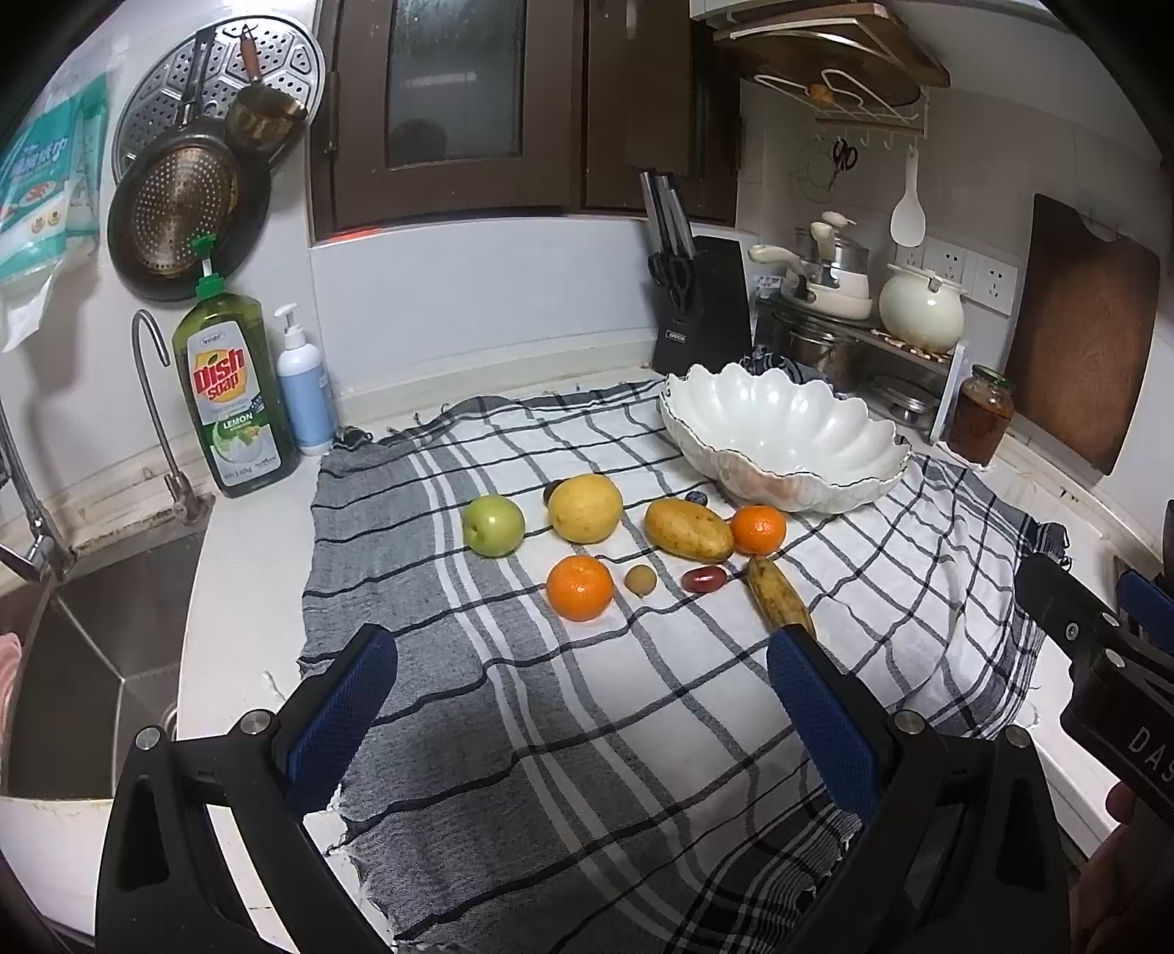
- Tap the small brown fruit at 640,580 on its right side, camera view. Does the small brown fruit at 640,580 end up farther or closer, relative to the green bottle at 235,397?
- Closer
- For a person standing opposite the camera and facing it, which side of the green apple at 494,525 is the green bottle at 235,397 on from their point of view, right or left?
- Right
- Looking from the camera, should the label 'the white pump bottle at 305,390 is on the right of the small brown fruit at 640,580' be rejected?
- Yes
